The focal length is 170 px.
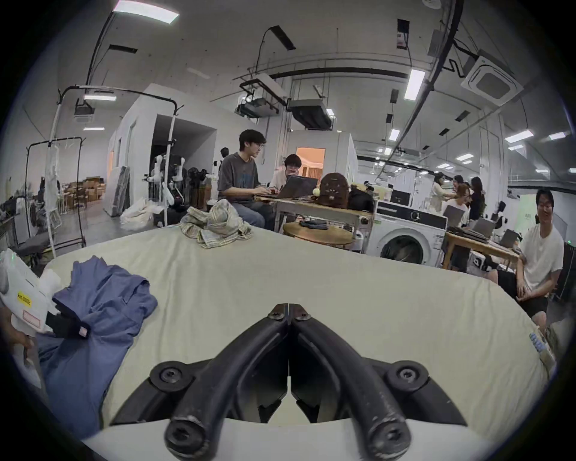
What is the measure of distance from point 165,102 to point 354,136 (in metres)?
7.022

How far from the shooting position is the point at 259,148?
152.8 cm

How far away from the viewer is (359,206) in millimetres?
1248

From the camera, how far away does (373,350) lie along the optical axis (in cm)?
25.7

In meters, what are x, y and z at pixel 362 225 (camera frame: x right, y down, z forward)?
(0.608, -0.042, 1.313)

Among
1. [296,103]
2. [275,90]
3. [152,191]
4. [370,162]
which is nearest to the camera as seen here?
[152,191]

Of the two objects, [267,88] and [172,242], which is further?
[267,88]

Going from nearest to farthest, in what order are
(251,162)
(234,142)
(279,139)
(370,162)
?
(251,162) → (234,142) → (279,139) → (370,162)

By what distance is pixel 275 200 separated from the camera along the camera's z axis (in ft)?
4.477

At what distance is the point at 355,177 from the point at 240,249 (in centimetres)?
747.1

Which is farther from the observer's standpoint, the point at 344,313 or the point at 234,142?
the point at 234,142

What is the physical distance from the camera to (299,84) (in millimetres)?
4790

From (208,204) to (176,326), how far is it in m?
3.714

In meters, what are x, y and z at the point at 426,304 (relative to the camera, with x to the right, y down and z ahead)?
(0.437, 0.233, 0.390)

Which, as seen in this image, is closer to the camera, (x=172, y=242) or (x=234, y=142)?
(x=172, y=242)

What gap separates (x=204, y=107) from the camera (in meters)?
3.465

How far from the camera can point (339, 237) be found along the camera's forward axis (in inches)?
61.93

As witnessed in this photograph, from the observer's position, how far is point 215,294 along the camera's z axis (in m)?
0.377

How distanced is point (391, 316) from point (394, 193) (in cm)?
745.8

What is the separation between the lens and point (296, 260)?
0.654 m

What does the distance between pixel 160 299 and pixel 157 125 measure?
5.031 meters

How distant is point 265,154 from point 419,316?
20.776 ft

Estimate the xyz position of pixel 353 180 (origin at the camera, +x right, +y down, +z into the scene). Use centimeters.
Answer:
(279.7, -216.0, 677.7)
